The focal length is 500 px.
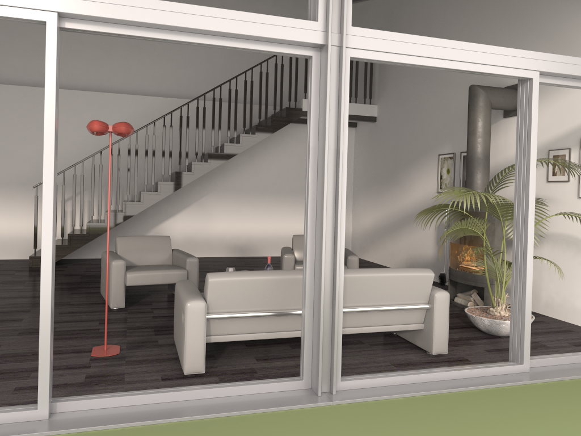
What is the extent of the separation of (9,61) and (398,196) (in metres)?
7.68

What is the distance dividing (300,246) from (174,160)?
12.5ft

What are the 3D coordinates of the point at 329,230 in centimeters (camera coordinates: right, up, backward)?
(25, -20, -319)

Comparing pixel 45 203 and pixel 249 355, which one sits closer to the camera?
pixel 45 203

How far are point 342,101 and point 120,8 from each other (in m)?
1.39

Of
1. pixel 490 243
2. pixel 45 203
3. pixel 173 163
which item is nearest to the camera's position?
pixel 45 203

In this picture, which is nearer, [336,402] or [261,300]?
[336,402]

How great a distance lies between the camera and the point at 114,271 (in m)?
5.23

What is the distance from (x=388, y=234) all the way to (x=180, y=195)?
156 inches

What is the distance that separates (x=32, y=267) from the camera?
25.9ft

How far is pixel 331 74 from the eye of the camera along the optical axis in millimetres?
3175

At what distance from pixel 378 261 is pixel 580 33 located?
5255 millimetres

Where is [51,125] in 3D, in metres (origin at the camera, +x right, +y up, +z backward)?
(-1.29, 0.39, -2.70)

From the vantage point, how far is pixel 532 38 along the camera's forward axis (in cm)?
587

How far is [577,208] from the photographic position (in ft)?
17.1

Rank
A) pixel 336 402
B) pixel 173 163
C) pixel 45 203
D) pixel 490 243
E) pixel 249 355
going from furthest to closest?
1. pixel 173 163
2. pixel 490 243
3. pixel 249 355
4. pixel 336 402
5. pixel 45 203

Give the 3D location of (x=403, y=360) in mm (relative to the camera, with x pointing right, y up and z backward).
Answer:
(879, -1265, -3923)

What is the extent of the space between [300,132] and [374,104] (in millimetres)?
1588

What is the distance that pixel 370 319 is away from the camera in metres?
3.94

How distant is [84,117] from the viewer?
8994 millimetres

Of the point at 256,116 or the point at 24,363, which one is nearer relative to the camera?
the point at 24,363

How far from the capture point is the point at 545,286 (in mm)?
5607

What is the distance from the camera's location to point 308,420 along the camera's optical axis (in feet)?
9.35
